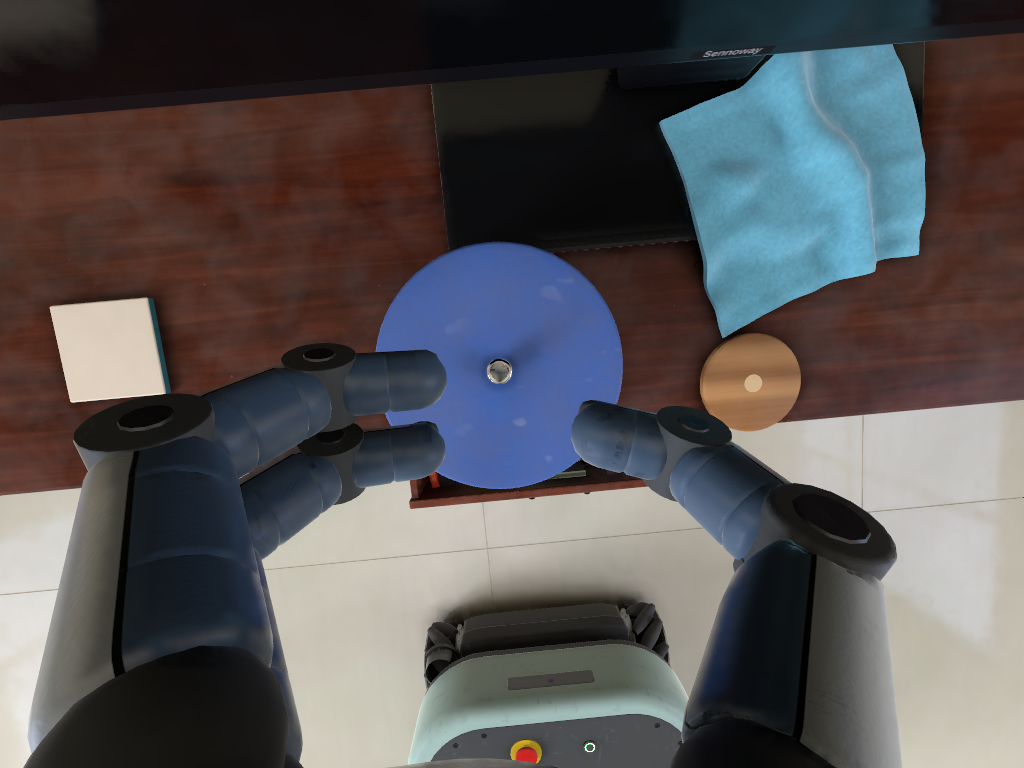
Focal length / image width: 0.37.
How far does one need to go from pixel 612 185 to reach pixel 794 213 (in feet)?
0.576

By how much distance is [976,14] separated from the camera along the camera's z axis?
27.8 centimetres

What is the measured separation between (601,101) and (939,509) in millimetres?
1099

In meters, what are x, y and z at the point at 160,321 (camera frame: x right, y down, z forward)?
(-0.347, -0.062, 0.401)

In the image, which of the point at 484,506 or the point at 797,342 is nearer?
the point at 797,342

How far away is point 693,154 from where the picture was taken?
1.239 feet

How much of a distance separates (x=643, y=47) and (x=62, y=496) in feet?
4.053

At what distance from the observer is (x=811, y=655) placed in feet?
0.168

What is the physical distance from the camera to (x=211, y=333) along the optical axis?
0.403 m

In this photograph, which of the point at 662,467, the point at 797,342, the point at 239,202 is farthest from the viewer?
the point at 797,342

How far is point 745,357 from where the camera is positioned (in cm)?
40.3

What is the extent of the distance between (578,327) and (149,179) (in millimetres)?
429

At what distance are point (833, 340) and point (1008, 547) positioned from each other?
964 millimetres

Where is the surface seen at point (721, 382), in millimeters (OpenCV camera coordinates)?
(209, -2, 405)

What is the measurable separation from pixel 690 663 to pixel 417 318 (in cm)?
100.1

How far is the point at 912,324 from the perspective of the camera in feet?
1.363

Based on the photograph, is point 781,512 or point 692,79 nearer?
point 781,512

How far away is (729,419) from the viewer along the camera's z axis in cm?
41.0

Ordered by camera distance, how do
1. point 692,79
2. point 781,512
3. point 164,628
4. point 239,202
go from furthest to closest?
point 239,202, point 692,79, point 781,512, point 164,628

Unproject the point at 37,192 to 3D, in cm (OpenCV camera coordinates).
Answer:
(-45.0, -18.2, 38.5)

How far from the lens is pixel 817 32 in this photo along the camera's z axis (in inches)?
11.08

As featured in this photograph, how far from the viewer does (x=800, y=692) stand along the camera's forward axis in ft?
0.155

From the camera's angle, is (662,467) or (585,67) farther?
(585,67)
